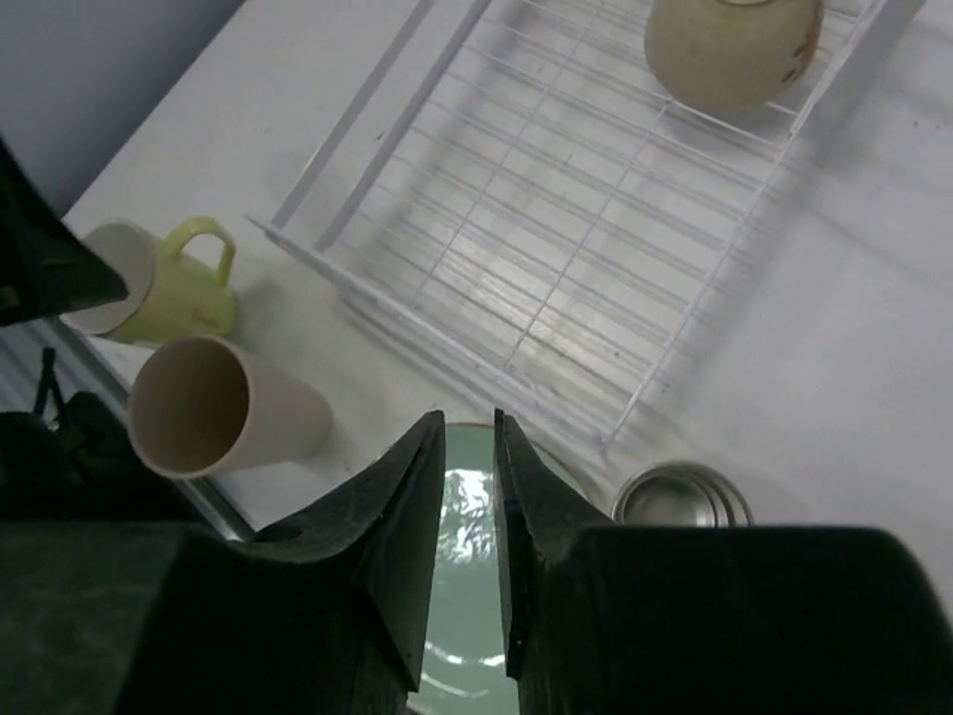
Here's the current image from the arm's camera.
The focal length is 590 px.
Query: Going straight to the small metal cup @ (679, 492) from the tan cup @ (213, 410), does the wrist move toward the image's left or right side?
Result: Right
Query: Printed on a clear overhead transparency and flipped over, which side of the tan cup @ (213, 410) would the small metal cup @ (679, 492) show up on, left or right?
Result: Left
